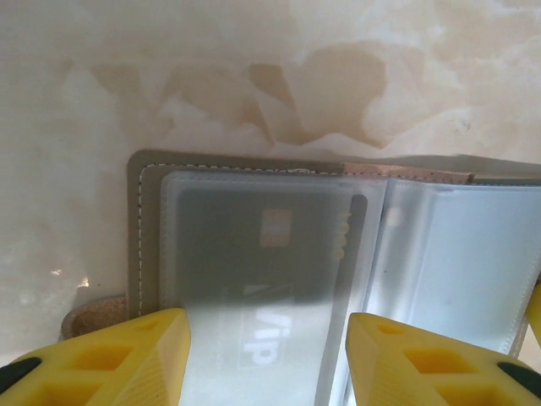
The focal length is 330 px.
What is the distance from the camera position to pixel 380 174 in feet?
0.337

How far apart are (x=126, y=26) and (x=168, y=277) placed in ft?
0.205

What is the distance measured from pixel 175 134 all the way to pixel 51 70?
0.030 m

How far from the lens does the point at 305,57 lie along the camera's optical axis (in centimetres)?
8.7

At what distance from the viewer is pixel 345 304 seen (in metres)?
0.107

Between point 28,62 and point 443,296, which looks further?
point 443,296

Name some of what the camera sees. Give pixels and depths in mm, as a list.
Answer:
- dark credit card [269, 245]: 93 mm

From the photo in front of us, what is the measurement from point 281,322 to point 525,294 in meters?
0.098

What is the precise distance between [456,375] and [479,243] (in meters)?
0.066

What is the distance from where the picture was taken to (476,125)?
0.107 metres

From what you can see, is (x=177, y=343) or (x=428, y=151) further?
(x=428, y=151)

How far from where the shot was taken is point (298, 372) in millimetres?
110

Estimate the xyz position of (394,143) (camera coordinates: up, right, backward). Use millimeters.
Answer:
(19, 39, -101)

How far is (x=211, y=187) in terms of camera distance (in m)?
0.087

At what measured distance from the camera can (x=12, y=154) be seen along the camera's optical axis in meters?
0.076

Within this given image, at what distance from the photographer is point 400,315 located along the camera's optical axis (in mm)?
112

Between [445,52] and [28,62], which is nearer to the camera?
[28,62]

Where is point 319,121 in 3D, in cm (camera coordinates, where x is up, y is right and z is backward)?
(2.4, 1.5, -9.3)
